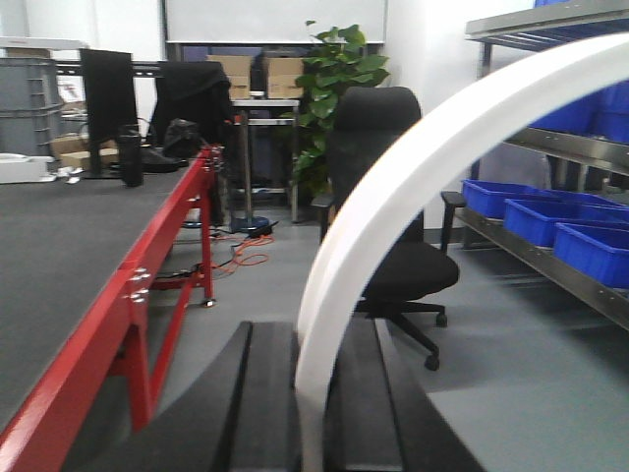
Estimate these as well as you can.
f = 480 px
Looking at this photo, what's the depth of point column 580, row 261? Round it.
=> About 7 feet.
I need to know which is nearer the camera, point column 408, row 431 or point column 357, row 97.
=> Point column 408, row 431.
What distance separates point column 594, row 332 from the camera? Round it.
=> About 8 feet.
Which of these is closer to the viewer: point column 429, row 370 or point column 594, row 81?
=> Point column 594, row 81.
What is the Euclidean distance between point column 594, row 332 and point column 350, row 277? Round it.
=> About 10 feet.
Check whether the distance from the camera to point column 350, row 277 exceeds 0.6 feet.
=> No.
